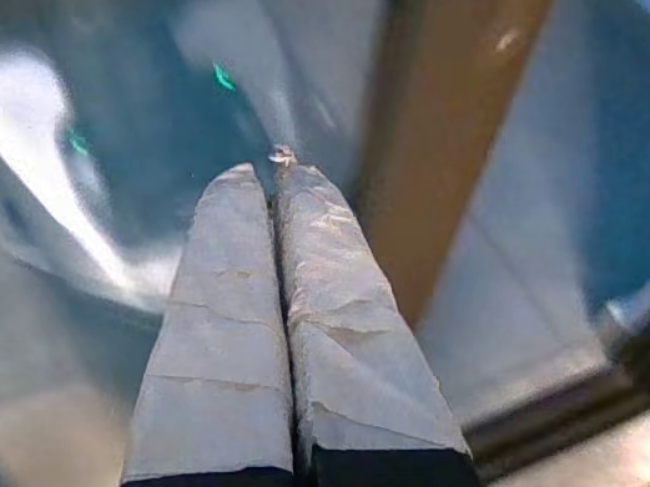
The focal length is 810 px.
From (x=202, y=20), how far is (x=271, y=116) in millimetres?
331

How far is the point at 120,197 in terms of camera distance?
5.111 ft

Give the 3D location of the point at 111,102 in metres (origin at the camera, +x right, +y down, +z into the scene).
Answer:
(-0.463, -0.304, 1.687)

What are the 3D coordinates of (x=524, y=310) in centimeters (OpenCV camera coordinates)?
(34.2, 11.8, 150.0)

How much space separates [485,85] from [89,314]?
1080mm

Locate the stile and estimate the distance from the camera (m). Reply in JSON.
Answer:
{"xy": [480, 3], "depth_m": 0.438}

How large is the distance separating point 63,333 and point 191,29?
2.638 feet

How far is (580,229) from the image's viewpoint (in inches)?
62.98

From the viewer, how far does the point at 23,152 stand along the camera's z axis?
5.210 ft

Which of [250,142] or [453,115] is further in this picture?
[250,142]

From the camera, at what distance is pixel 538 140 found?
1718 mm

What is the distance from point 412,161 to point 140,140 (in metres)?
1.20

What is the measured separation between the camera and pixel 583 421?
1.38 meters

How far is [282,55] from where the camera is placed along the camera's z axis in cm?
180.5

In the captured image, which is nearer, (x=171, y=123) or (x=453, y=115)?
(x=453, y=115)

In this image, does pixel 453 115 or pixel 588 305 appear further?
pixel 588 305

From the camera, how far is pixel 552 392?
1.41 m

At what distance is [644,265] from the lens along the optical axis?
5.122ft
